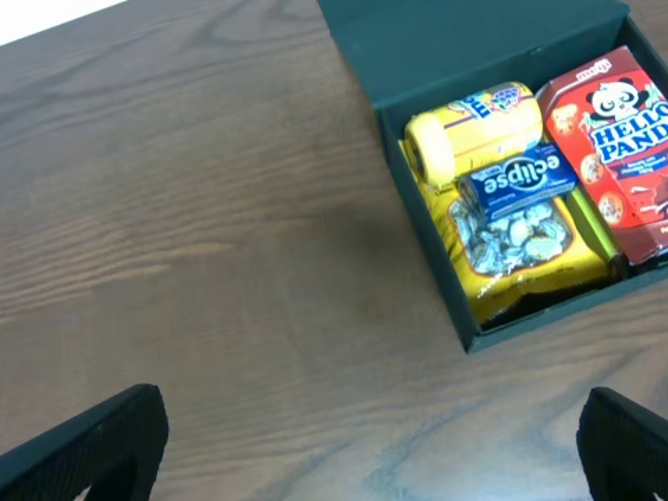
<question>what depth is pixel x=583, y=85 at</question>
<answer>about 11.9 inches</answer>
<question>How much more remote from the camera is pixel x=624, y=241 than pixel x=84, y=465?</question>
<answer>about 8.0 inches</answer>
<question>Verify: pixel x=606, y=196 has smaller depth from the camera than pixel x=66, y=128.</question>
<answer>yes</answer>
